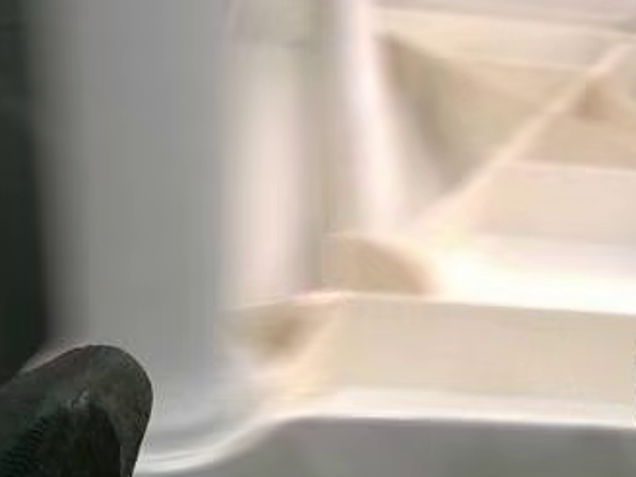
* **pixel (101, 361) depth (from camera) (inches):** 3.7
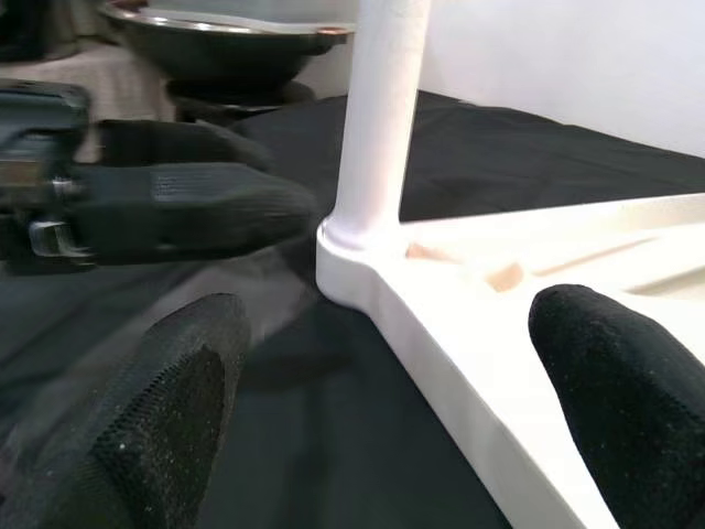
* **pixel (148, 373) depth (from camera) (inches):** 2.6
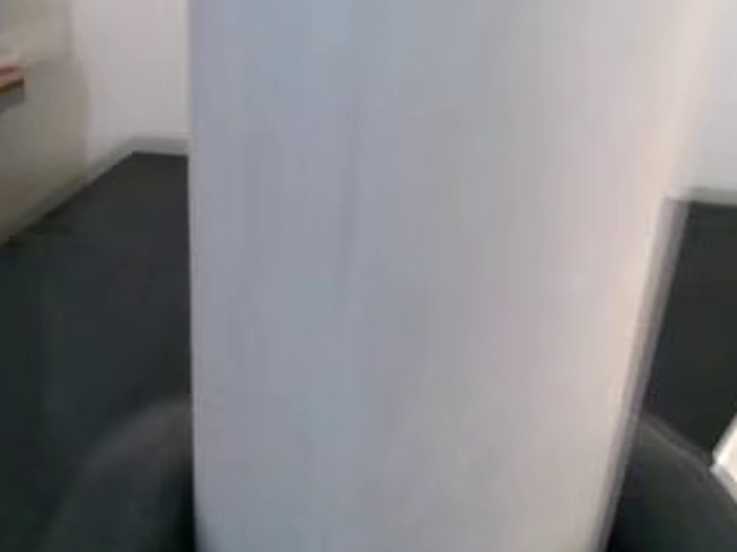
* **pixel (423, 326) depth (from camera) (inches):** 2.3
